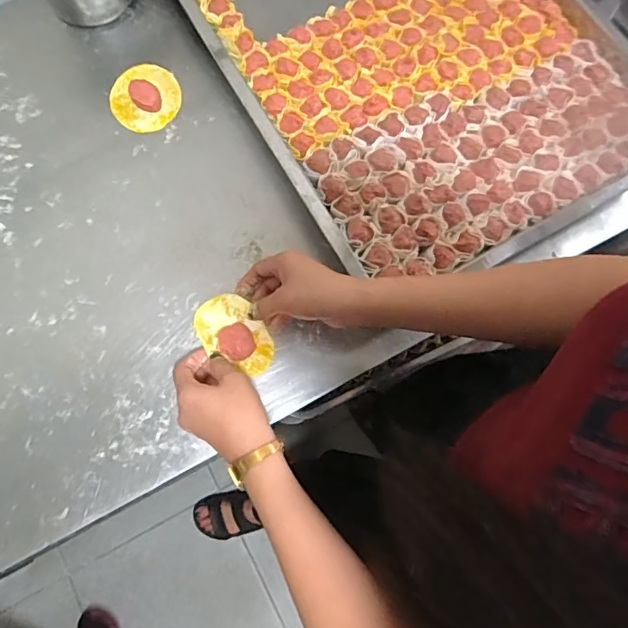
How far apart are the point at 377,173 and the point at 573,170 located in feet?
0.665

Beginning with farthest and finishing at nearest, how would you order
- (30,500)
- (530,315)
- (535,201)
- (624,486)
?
(535,201), (30,500), (530,315), (624,486)

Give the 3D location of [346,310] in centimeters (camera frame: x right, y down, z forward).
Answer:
(2.6, -0.5, 44.1)

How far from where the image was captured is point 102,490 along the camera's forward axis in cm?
48.4

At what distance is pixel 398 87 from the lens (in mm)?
556

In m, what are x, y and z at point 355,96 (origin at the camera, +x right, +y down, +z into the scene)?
(0.043, -0.238, 0.550)

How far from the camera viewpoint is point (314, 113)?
1.782ft

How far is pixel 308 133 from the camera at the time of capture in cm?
53.9

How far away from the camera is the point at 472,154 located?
0.544 m

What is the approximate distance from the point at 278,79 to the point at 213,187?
13.9 centimetres

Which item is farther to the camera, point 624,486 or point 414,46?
point 414,46

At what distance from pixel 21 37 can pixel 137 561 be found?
1.111m

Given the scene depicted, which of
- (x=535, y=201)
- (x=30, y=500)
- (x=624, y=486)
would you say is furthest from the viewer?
(x=535, y=201)

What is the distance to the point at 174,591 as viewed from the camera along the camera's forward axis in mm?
1210

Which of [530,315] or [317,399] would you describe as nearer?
[530,315]

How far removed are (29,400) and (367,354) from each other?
34.3cm

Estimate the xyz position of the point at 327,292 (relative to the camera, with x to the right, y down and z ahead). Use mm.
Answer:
(10, -20, 440)

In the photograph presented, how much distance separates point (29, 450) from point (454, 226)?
477 millimetres

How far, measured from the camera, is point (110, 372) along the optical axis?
0.508 m

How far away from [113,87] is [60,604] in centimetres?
113.7

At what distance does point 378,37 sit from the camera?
0.571 metres

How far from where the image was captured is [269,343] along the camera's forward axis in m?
0.510

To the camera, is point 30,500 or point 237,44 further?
point 237,44
